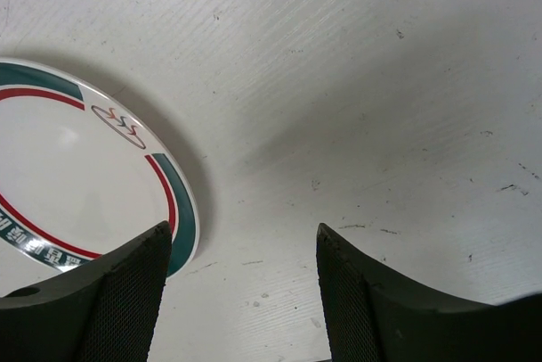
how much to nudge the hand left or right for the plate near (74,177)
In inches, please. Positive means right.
-4.6
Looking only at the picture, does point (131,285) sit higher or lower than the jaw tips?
lower
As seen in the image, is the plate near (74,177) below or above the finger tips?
above
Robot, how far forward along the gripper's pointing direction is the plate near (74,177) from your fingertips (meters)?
0.072
